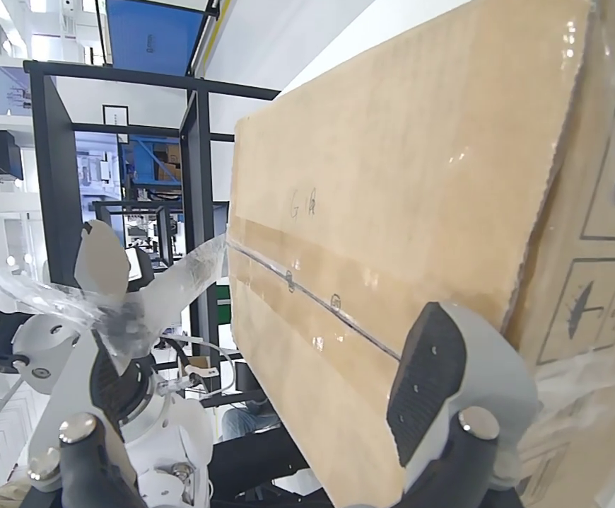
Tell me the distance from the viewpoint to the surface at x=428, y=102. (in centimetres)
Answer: It's roughly 11.5 centimetres from the lens.
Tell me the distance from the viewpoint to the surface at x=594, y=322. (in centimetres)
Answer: It's roughly 10.5 centimetres from the lens.
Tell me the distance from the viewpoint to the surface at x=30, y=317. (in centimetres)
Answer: It's roughly 22.6 centimetres from the lens.
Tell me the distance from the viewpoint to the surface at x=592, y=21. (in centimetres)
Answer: It's roughly 7.5 centimetres from the lens.
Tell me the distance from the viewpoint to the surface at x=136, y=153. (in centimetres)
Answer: It's roughly 280.8 centimetres from the lens.
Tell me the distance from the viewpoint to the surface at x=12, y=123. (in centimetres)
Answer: It's roughly 271.7 centimetres from the lens.
